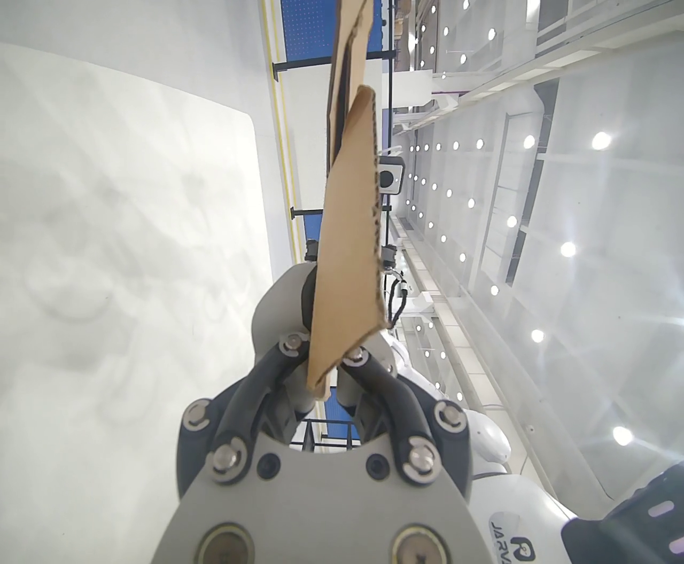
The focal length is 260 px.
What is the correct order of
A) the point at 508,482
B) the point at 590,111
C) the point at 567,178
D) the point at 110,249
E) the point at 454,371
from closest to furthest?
1. the point at 110,249
2. the point at 508,482
3. the point at 590,111
4. the point at 567,178
5. the point at 454,371

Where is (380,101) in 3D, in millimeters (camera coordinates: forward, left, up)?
(2503, -539, 1864)

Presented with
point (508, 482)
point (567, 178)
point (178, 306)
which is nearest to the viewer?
point (178, 306)

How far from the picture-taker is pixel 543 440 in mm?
3975

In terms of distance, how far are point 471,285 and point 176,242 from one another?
6644 millimetres

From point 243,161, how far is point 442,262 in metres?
7.283

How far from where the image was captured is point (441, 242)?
22.711 ft

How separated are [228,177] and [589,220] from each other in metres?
4.822

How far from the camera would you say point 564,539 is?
0.325 m

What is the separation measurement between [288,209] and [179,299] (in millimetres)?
2898

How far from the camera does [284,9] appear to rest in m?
2.279

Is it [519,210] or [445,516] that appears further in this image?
[519,210]

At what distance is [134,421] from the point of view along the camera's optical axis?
0.824ft

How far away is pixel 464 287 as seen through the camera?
6178 millimetres

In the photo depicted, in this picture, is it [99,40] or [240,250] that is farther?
[99,40]

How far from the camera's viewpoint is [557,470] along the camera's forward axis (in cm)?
368.6

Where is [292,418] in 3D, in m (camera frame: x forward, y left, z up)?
(0.089, 0.012, -0.047)

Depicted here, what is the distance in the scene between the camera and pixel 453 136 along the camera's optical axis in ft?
20.261

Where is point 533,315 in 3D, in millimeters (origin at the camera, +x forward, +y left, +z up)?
(4256, -3552, -505)

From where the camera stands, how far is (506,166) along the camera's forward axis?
185.82 inches

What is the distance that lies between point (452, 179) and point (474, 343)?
4.069m

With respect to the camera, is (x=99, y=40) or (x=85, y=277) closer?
(x=85, y=277)

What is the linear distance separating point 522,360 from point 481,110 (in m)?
5.134
